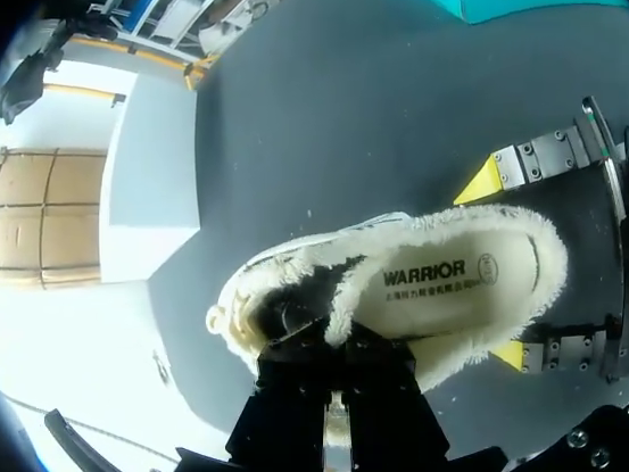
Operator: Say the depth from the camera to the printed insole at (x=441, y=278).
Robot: 12.0 cm
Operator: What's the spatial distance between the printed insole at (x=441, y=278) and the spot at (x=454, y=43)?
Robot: 18.7 cm
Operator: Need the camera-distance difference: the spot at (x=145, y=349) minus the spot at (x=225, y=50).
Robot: 67.4 cm
